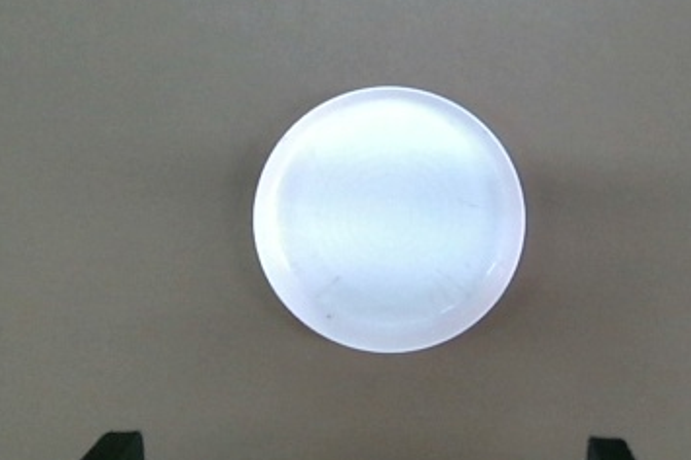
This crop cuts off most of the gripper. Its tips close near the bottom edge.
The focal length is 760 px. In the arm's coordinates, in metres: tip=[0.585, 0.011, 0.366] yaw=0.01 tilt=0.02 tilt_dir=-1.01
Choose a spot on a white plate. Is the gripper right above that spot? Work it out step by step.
White plate: at (388, 215)
Spot straight below the gripper: (396, 198)
Gap right in the image: about -0.006 m
Gap up in the image: about -0.011 m
Image right, in the arm's axes = (cos(yaw), sin(yaw)) = (cos(0.01), sin(0.01)) = (1.000, 0.010)
Image up, in the arm's axes = (-sin(yaw), cos(yaw)) = (-0.010, 1.000)
Move = gap right * image right + gap up * image up = -0.006 * (1.000, 0.010) + (-0.011) * (-0.010, 1.000) = (-0.006, -0.011) m
Target = tip + move = (0.585, 0.011) + (-0.006, -0.011) = (0.579, 0.000) m
Distance to move = sqrt((-0.006)^2 + (-0.011)^2) = 0.013 m
Lined up (within 0.02 m)? 0.013 < 0.02, so yes
